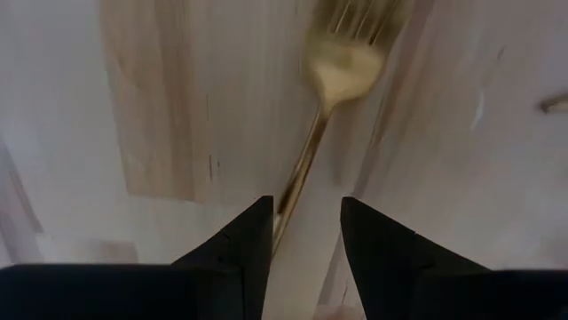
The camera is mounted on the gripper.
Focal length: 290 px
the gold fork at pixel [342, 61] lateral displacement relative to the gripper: 0.8 centimeters to the right.
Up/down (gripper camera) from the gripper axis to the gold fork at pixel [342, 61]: Up.
